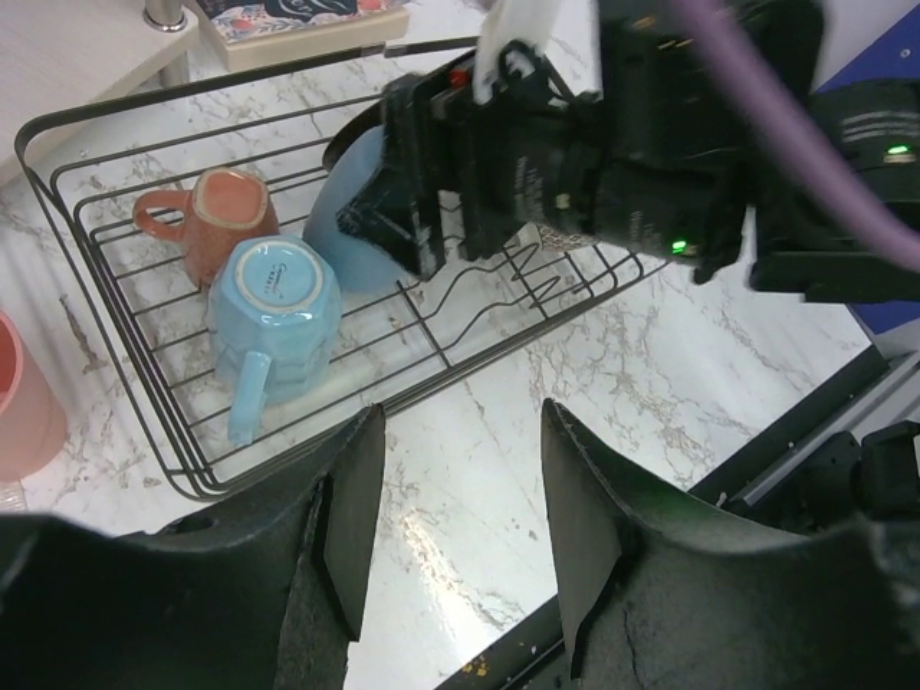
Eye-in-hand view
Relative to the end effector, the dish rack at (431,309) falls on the left.
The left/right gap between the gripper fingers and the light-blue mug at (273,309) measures 4.1 in left.
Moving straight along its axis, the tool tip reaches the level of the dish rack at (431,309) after 10.3 in.
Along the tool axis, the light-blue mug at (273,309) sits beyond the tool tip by 5.2 in.
